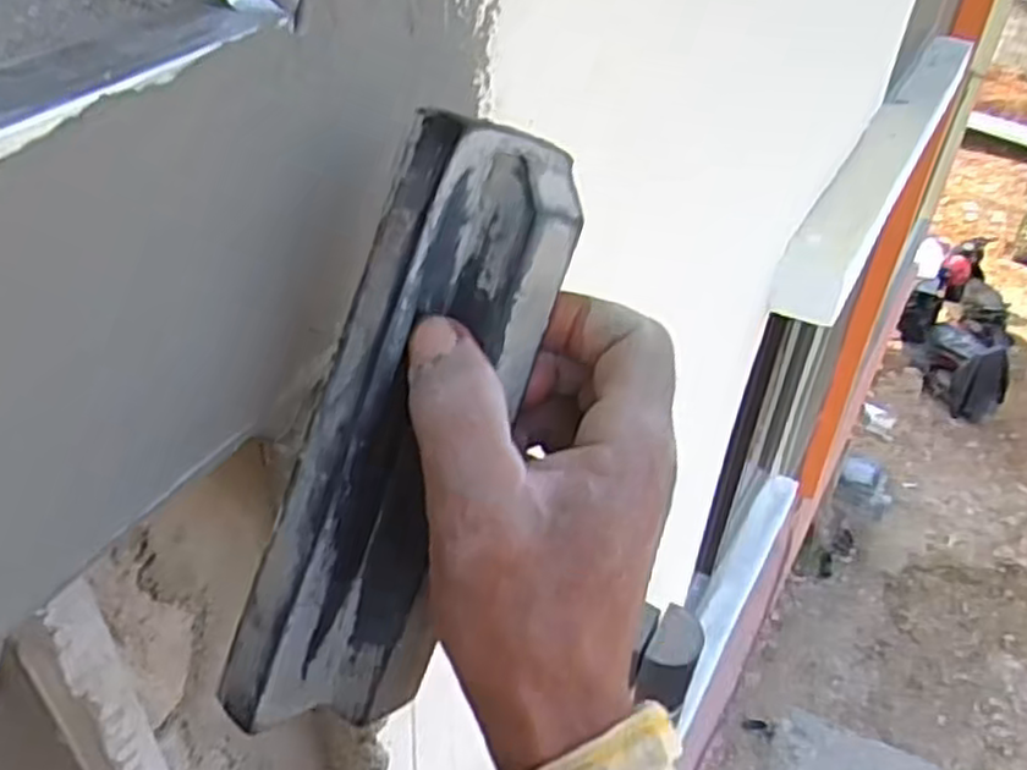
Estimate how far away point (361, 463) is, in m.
0.253
